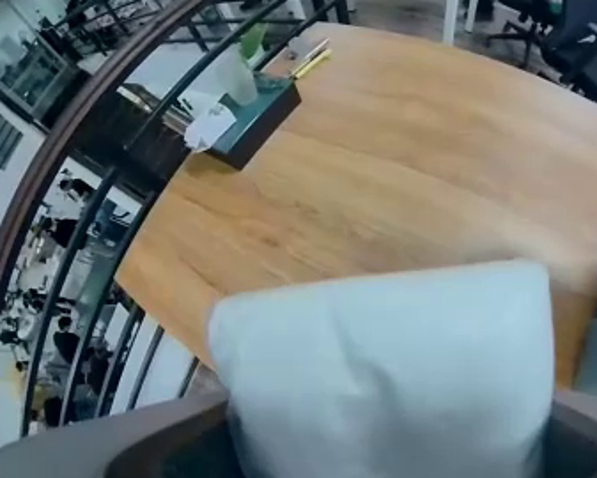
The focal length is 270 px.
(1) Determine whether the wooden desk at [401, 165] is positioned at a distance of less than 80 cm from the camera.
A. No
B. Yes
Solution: B.
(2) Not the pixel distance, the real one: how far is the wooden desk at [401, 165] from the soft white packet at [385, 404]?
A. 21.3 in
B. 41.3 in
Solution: A.
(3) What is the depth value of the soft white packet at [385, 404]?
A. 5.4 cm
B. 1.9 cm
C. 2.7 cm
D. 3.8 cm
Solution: A.
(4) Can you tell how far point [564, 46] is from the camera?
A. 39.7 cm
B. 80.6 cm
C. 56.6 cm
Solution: B.
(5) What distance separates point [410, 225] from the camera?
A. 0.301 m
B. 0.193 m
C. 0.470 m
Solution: C.
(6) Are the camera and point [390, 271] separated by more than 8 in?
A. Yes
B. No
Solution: A.
